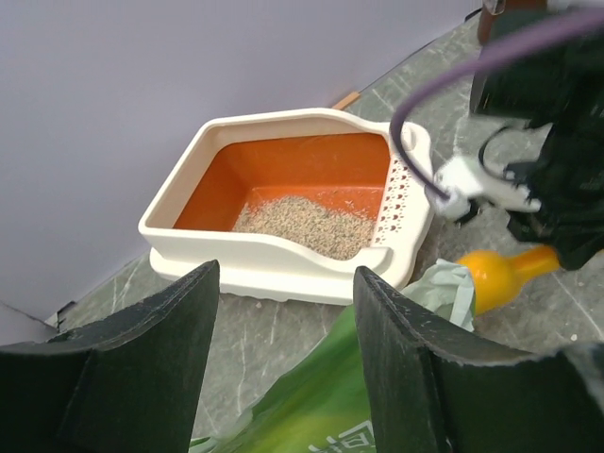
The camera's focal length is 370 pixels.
Input: What advance is still needed to bring the fingertips level with the yellow scoop at <500, 277>? Answer in cm. Round it. Write numbers in words.
Output: Ten centimetres.
Input: I need to center on the yellow scoop at <500, 277>. Shift left or right?
Output: Right.
